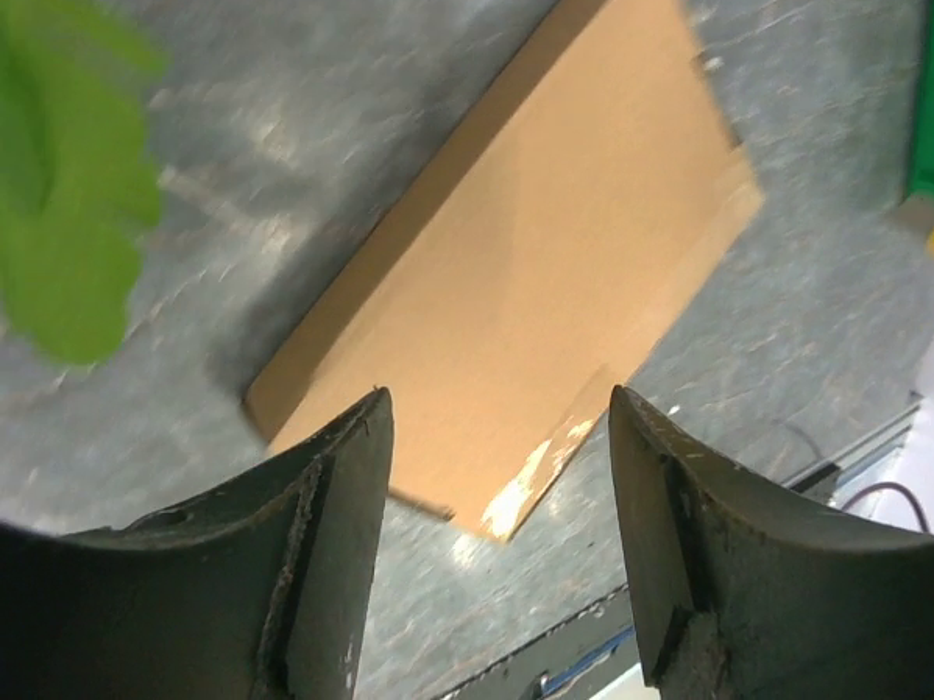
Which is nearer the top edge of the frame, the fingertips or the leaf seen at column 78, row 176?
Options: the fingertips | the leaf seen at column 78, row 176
the leaf seen at column 78, row 176
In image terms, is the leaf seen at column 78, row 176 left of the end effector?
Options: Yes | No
Yes
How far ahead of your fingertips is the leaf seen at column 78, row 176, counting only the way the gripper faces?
1.5 centimetres
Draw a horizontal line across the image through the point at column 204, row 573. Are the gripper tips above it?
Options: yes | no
yes
